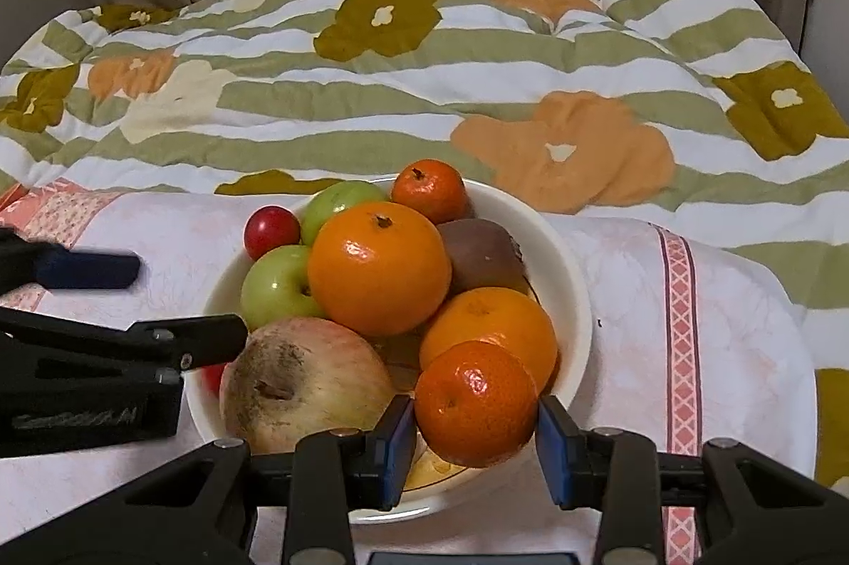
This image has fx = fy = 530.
Prompt: Measuring distance in pixels from the image's bottom edge, which of the big round orange at <378, 270> or the medium orange at <477, 402> is farther?
Response: the big round orange

Prompt: Raising the minimum range of a depth filter until one of the medium orange at <477, 402> or the brownish fruit at <485, 257> is dropped, which goes first?
Response: the medium orange

Prompt: After rotating the image 180 degrees, would the medium orange at <477, 402> be shown lower than the big round orange at <378, 270>?
Response: no

